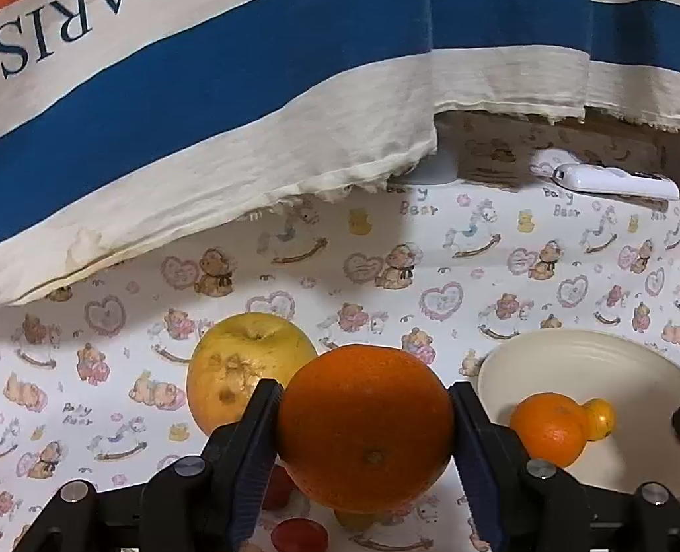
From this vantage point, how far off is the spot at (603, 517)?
2.2 inches

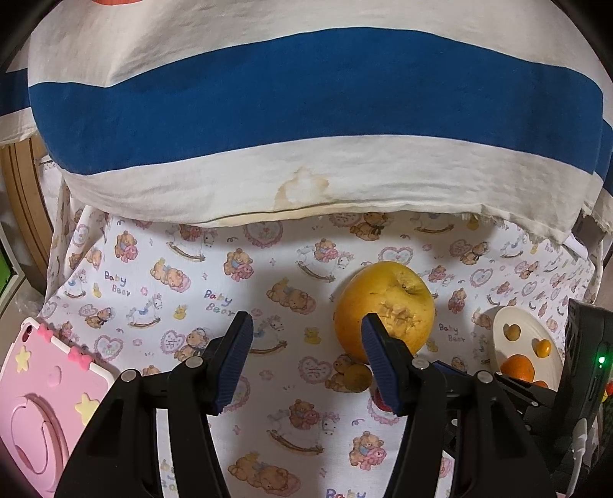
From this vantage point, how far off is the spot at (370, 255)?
8.8 inches

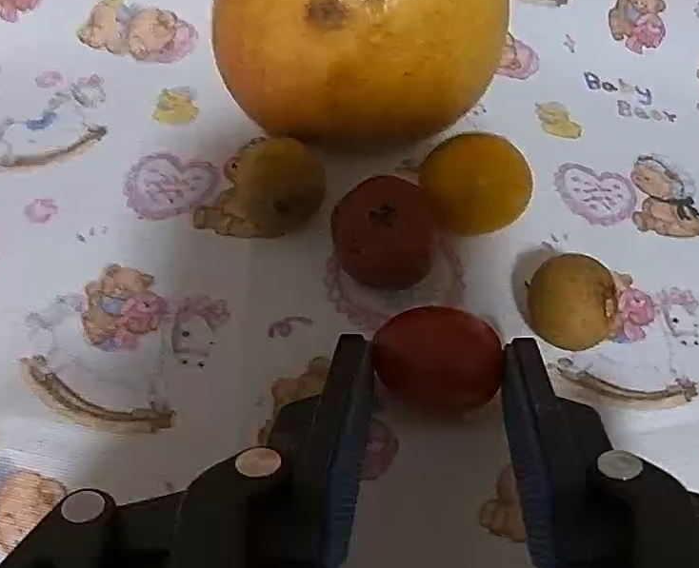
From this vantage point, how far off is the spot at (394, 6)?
4.9 inches

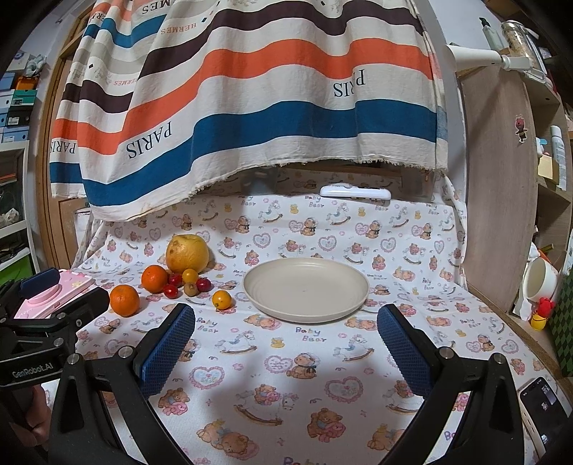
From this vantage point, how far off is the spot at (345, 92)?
15.0 inches

